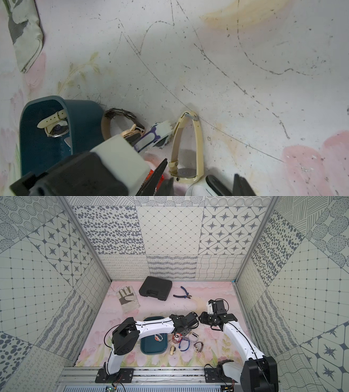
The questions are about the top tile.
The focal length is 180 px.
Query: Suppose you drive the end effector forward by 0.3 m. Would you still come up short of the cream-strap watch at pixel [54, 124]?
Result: No
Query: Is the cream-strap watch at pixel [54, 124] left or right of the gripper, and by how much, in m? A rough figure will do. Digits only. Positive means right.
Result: -0.26
